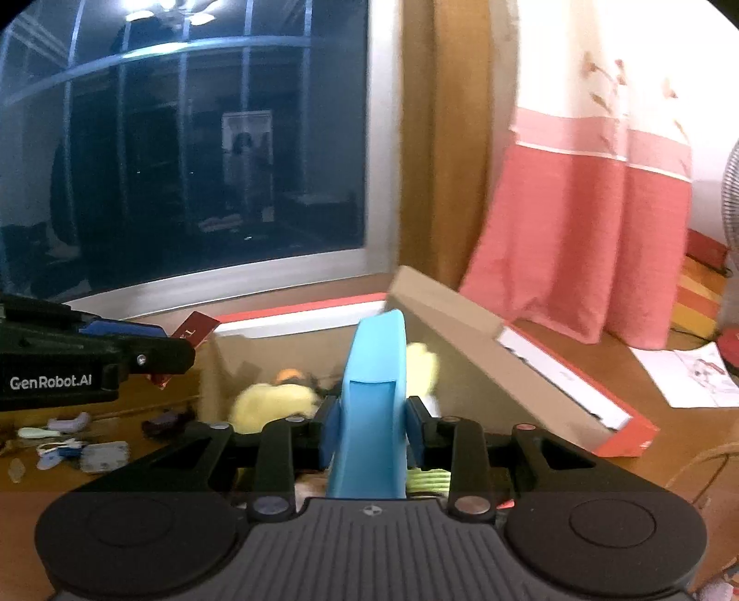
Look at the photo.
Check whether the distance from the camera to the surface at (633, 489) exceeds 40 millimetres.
Yes.

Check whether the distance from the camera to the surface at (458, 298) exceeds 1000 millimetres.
No.

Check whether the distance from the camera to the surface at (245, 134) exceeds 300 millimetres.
Yes.

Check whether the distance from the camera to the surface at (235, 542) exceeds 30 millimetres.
Yes.

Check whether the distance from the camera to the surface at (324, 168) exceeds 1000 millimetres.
No.

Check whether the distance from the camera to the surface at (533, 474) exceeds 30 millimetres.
Yes.

